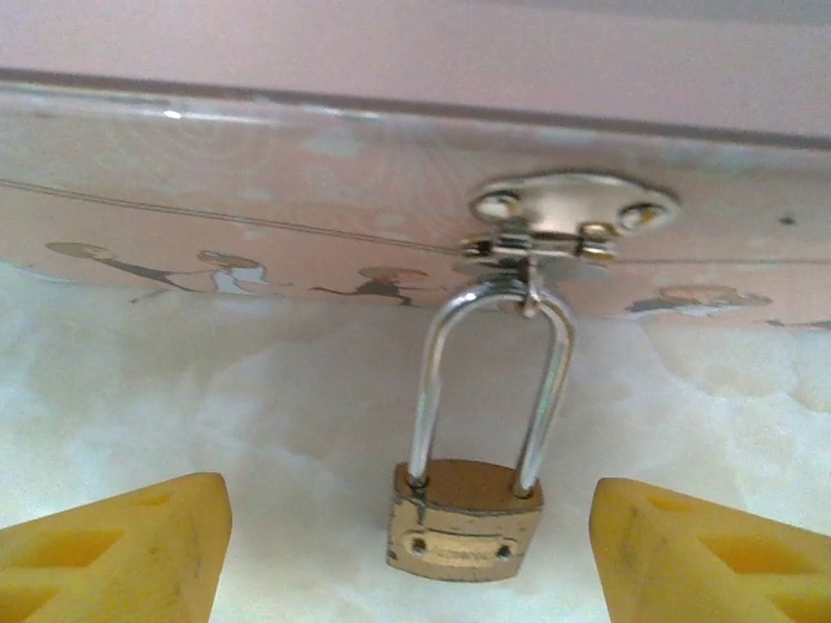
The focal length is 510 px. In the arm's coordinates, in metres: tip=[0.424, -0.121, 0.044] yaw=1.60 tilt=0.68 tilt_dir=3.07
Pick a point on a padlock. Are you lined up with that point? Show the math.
Padlock: pixel (465, 519)
Going straight down, the gripper lands at: (408, 497)
Offset right in the picture ≈ 0.011 m
Offset up in the picture ≈ -0.004 m
Picture right, in the arm's axes = (cos(yaw), sin(yaw)) = (cos(1.60), sin(1.60)) = (-0.029, 1.000)
Picture up, in the arm's axes = (-sin(yaw), cos(yaw)) = (-1.000, -0.029)
Move = offset right × picture right + offset up × picture up = 0.011 × (-0.029, 1.000) + (-0.004) × (-1.000, -0.029) = (0.004, 0.011) m
Target = tip + move = (0.424, -0.121) + (0.004, 0.011) = (0.428, -0.110) m
Distance to move = √(0.004² + 0.011²) = 0.012 m
Lined up (within 0.02 m)? 0.012 < 0.02, so yes
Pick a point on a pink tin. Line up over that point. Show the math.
Pink tin: pixel (260, 169)
Going straight down, the gripper lands at: (408, 497)
Offset right in the picture ≈ -0.021 m
Offset up in the picture ≈ 0.041 m
Picture right, in the arm's axes = (cos(yaw), sin(yaw)) = (cos(1.60), sin(1.60)) = (-0.029, 1.000)
Picture up, in the arm's axes = (-sin(yaw), cos(yaw)) = (-1.000, -0.029)
Move = offset right × picture right + offset up × picture up = -0.021 × (-0.029, 1.000) + 0.041 × (-1.000, -0.029) = (-0.040, -0.022) m
Target = tip + move = (0.424, -0.121) + (-0.040, -0.022) = (0.384, -0.143) m
Distance to move = √((-0.040)² + (-0.022)²) = 0.046 m
Lined up before moving (within 0.02 m)? 0.046 ≥ 0.02, so no
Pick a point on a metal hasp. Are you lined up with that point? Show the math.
Metal hasp: pixel (571, 214)
Going straight down, the gripper lands at: (408, 497)
Offset right in the picture ≈ 0.015 m
Offset up in the picture ≈ 0.037 m
Picture right, in the arm's axes = (cos(yaw), sin(yaw)) = (cos(1.60), sin(1.60)) = (-0.029, 1.000)
Picture up, in the arm's axes = (-sin(yaw), cos(yaw)) = (-1.000, -0.029)
Move = offset right × picture right + offset up × picture up = 0.015 × (-0.029, 1.000) + 0.037 × (-1.000, -0.029) = (-0.037, 0.014) m
Target = tip + move = (0.424, -0.121) + (-0.037, 0.014) = (0.387, -0.107) m
Distance to move = √((-0.037)² + 0.014²) = 0.040 m
Lined up (within 0.02 m)? 0.040 ≥ 0.02, so no
